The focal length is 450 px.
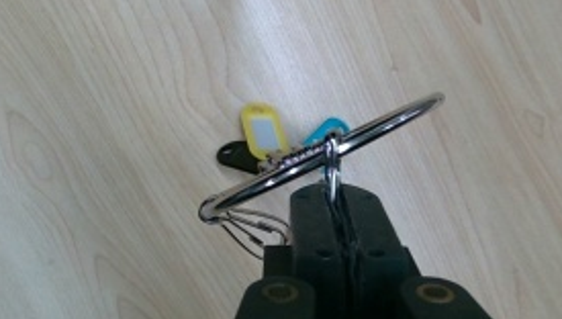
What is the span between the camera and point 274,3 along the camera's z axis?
274 mm

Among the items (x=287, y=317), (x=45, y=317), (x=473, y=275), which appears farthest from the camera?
(x=473, y=275)

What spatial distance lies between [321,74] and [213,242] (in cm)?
12.1

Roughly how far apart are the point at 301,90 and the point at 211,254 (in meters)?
0.113

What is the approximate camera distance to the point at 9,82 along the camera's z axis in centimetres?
26.0

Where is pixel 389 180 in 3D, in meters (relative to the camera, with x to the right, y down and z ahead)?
(0.067, 0.014, 0.274)

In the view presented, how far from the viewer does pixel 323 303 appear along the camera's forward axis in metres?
0.079

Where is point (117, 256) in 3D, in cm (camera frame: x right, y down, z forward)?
(-9.6, 5.7, 26.0)

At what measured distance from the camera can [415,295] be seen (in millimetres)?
71

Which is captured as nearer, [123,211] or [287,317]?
[287,317]

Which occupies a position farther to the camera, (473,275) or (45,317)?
(473,275)

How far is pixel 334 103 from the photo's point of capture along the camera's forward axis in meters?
0.274

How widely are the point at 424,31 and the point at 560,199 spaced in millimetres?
140

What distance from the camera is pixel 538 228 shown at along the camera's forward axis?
0.918 ft

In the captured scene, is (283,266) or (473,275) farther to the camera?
(473,275)

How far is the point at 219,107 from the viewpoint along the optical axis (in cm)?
26.9

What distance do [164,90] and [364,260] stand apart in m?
0.213

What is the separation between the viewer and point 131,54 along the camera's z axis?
26.6 cm

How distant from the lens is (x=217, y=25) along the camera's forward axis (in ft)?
0.888

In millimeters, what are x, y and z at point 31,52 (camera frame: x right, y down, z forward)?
(-143, -61, 262)

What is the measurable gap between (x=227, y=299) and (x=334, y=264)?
200 millimetres

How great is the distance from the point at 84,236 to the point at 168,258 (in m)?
0.050

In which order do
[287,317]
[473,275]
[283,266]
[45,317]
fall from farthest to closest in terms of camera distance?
1. [473,275]
2. [45,317]
3. [283,266]
4. [287,317]
